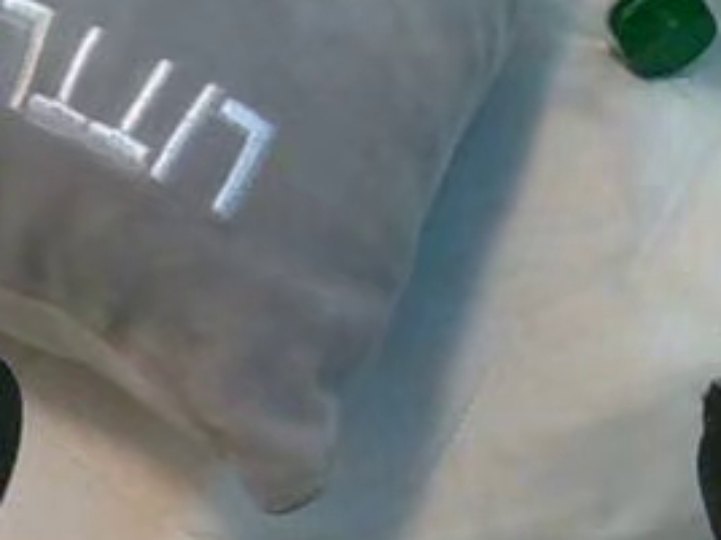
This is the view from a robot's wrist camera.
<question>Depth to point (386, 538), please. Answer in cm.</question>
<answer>31.7 centimetres</answer>
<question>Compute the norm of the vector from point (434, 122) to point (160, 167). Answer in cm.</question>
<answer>6.7 centimetres</answer>
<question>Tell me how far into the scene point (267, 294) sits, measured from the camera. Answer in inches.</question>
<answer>8.6 inches</answer>
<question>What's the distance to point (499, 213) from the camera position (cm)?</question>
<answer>34.8 centimetres</answer>
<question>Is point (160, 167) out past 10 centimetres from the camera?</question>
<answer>yes</answer>
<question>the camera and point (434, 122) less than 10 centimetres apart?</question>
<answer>no</answer>
